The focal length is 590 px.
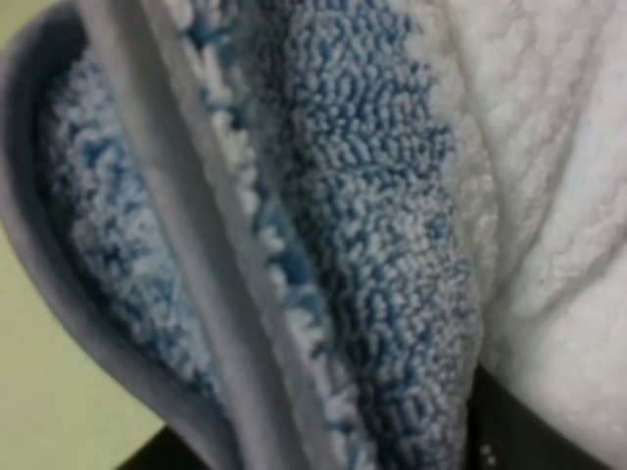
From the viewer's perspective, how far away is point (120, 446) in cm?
20.2

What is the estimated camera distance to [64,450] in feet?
0.673

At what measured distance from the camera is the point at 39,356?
0.216 metres

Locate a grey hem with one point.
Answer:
(175,246)
